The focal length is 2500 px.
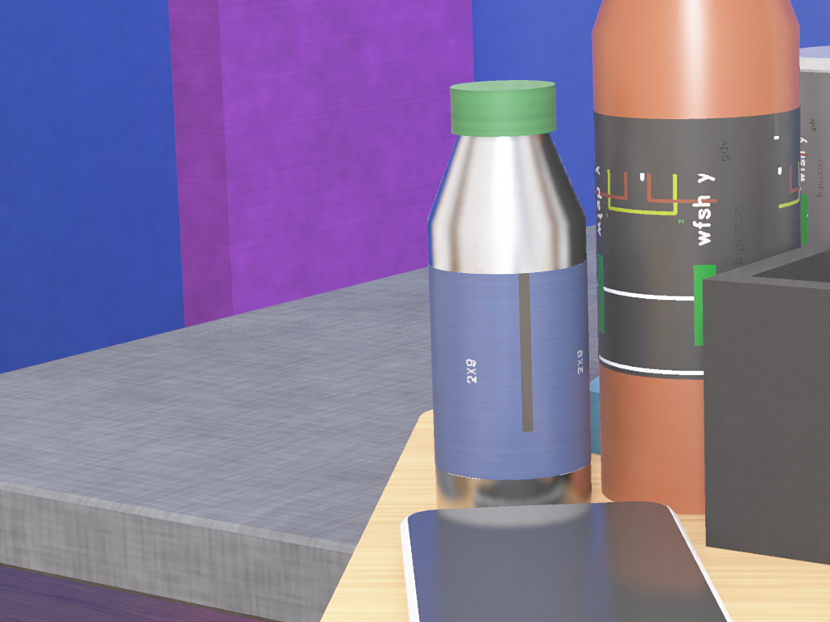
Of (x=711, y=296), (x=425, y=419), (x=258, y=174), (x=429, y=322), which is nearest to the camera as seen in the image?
(x=711, y=296)

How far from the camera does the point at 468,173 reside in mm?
703

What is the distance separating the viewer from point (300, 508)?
2.464 ft

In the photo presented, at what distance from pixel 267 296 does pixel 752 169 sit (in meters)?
2.387

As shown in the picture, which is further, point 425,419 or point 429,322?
point 429,322

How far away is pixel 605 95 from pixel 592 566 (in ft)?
0.483

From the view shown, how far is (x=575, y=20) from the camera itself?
3571 mm

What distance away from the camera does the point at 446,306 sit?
2.327 ft

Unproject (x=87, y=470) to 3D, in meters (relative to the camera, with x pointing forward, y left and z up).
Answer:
(0.807, 0.106, -0.051)

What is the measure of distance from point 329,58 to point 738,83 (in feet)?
8.050

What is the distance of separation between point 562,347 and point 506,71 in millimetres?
2919

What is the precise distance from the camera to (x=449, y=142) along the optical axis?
10.989 feet

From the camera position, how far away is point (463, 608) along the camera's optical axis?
2.013 ft

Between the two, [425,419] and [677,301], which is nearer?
[677,301]

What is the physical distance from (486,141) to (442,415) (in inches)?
3.17

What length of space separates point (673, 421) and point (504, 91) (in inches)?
4.24

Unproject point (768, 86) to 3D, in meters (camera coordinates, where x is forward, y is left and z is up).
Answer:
(0.706, -0.100, 0.064)

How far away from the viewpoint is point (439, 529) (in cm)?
68.6

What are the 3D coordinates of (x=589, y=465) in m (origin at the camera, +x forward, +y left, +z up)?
(0.726, -0.051, -0.045)

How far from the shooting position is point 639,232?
2.343 ft

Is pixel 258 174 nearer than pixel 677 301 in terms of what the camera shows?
No

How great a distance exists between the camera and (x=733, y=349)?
67.4 centimetres

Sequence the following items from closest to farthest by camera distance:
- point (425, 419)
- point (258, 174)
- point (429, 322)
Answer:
point (425, 419) → point (429, 322) → point (258, 174)
